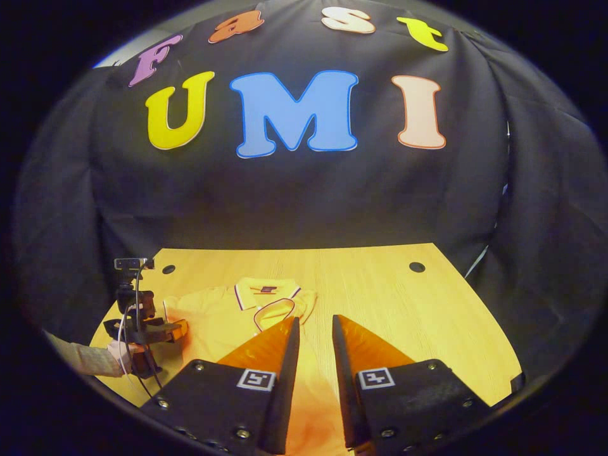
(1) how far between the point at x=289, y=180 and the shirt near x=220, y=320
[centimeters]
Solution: I'd say 47.7 cm.
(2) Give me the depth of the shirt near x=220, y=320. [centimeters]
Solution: Maybe 40.2 cm.
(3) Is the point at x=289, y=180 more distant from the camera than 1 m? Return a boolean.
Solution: false
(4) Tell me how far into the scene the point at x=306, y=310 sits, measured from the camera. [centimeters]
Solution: About 44.5 cm.
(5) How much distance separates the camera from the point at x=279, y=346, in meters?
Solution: Roughly 0.101 m from the viewpoint.
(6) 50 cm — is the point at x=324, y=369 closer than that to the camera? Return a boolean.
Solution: true
